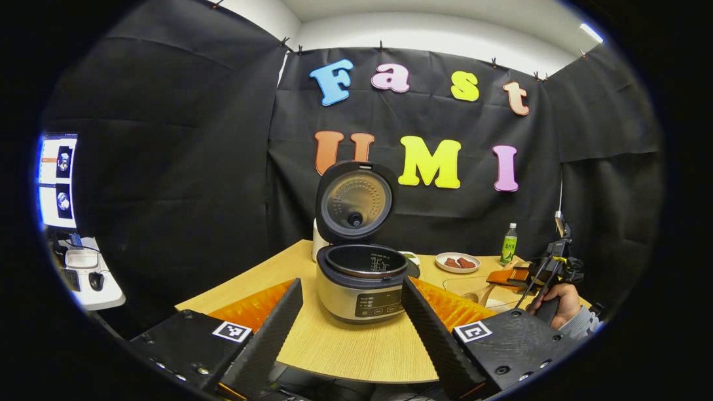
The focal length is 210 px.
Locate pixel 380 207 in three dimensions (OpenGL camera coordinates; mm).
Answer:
(68, -22, -584)

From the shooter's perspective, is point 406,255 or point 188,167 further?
point 406,255

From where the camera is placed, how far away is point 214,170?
74.8 cm

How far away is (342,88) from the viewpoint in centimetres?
100.1

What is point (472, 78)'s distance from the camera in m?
0.894

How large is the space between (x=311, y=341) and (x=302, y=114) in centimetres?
112.9

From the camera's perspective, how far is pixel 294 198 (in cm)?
106.6

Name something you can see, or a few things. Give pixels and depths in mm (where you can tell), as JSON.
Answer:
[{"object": "monitor", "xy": [57, 179]}, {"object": "rice cooker", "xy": [360, 284], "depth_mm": 366}]

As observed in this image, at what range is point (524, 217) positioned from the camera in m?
0.924

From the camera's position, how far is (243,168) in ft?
2.944

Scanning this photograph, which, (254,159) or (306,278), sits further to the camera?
(254,159)

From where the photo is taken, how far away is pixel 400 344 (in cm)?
31.9

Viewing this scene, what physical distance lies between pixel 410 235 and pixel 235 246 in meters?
0.882

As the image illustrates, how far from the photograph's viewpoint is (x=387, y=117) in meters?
0.994

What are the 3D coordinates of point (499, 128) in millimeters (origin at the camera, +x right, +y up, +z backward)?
(811, 452, -906)

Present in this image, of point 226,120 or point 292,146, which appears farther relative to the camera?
point 292,146

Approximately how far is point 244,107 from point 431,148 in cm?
97.0

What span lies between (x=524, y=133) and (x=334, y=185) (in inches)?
45.76
